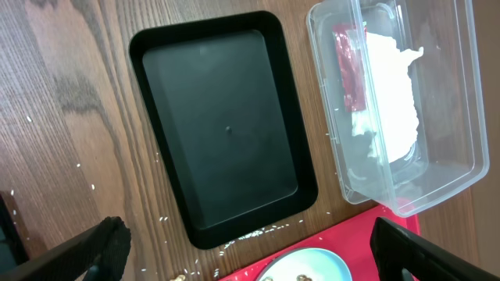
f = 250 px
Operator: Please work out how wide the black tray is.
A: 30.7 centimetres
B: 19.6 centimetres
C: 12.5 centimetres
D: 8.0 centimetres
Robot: B
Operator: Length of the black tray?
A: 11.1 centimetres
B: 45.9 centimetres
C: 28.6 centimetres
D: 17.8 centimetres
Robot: C
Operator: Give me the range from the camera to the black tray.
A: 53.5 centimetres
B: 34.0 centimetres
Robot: B
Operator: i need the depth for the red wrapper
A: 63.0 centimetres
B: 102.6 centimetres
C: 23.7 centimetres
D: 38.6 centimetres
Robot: D
